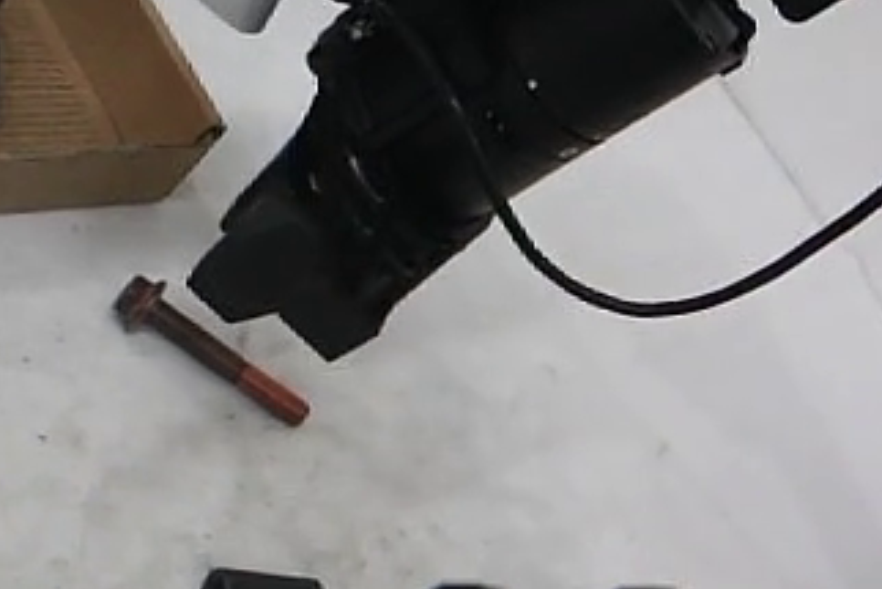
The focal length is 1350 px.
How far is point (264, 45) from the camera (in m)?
0.60
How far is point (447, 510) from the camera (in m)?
0.50
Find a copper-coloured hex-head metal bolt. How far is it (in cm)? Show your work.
Location: (143, 310)
Endpoints: (127, 290), (292, 426)
Size in the image = sqrt((292 - 127)^2 + (426 - 290)^2) = 214 px
Actual size ≈ 7.2 cm
Depth = focal length * actual size / size in the image = 1350 * 7.2 / 214 = 45.4 cm
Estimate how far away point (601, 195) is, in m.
0.71
